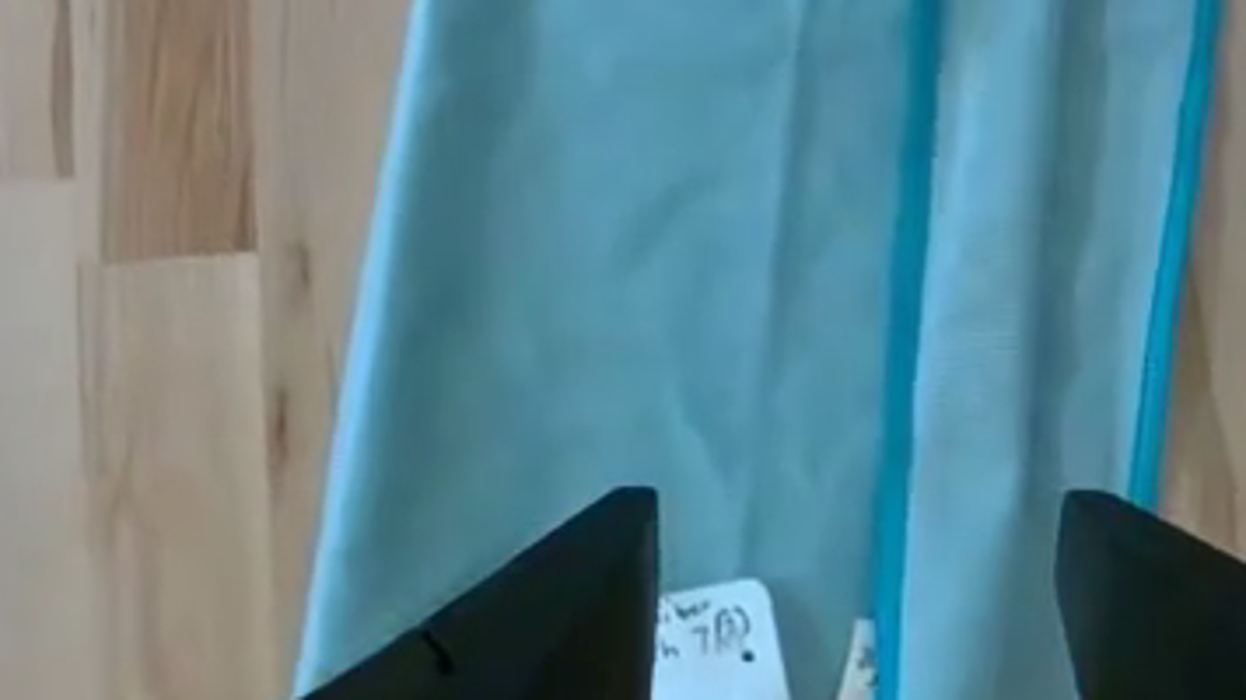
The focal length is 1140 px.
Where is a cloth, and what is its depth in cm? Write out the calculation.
Position in the image: (792, 152)
Edge pixels: (378, 205), (1169, 309)
Apparent size = sqrt((1169 - 378)**2 + (309 - 205)**2) = 798 px
Actual size ~ 19.2 cm
Distance = focal length * actual size / apparent size = 1140 * 19.2 / 798 = 27.4 cm
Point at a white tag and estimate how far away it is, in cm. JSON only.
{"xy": [715, 677], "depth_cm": 26.2}
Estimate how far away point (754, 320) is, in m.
0.273
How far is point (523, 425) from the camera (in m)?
0.270
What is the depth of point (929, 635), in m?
0.266
